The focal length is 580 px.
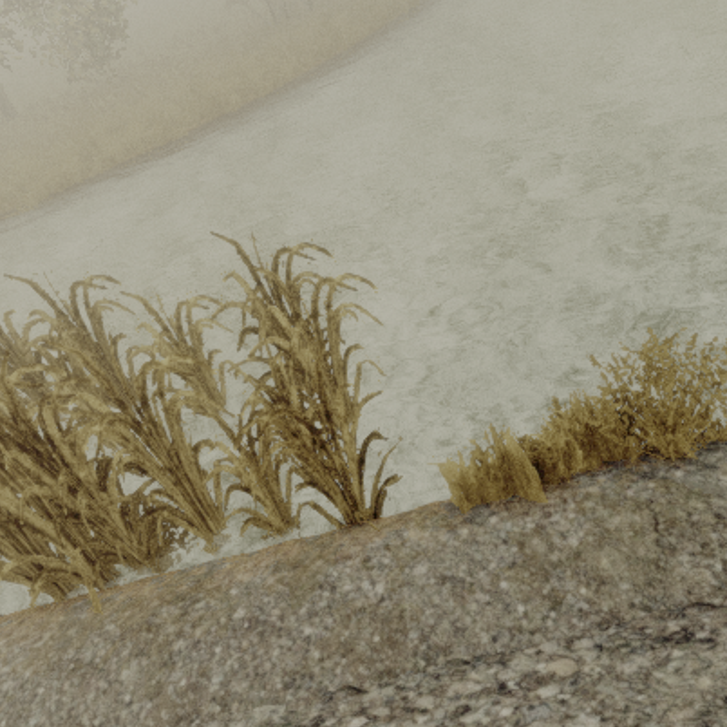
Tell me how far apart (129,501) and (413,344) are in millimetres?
3092

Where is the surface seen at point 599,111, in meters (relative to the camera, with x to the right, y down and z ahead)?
(3.61, -3.78, 9.35)

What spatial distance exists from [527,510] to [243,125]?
1322 cm

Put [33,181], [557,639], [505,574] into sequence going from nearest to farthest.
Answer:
[557,639]
[505,574]
[33,181]

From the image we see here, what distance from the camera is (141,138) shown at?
14828mm

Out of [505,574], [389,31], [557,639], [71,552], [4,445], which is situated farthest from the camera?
[389,31]

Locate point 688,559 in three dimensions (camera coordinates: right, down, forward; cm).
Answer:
(150, 92, 258)

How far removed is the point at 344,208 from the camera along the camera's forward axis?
901cm

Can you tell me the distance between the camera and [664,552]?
2.64 meters

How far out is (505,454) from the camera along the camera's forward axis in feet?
10.7

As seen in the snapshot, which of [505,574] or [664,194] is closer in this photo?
[505,574]

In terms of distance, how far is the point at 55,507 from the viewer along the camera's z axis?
3.86 metres

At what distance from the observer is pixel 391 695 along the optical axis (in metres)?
2.37

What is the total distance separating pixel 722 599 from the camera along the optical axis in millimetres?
2396

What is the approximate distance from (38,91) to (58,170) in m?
17.2

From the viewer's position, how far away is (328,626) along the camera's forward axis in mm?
2764

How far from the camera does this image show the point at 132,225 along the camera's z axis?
1097 centimetres

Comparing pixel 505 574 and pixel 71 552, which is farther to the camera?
pixel 71 552

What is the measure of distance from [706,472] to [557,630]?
1205 mm

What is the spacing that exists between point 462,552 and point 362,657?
73 centimetres

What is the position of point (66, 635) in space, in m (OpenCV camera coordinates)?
(-1.72, 1.58, 3.18)

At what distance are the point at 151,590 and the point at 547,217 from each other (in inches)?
236

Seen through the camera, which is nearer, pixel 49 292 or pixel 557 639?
pixel 557 639
